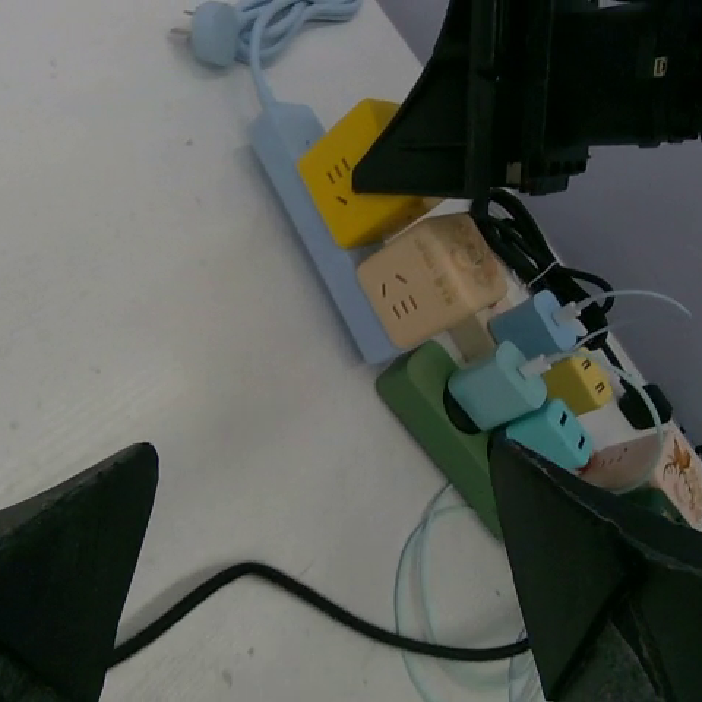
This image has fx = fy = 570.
Q1. Seen in this image, does the yellow plug-cube seen at (575, 379) lie left or right of the gripper?
A1. right

Q2. Going sideways, which direction moves the gripper toward the beige plug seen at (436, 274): right or left?
A2. right

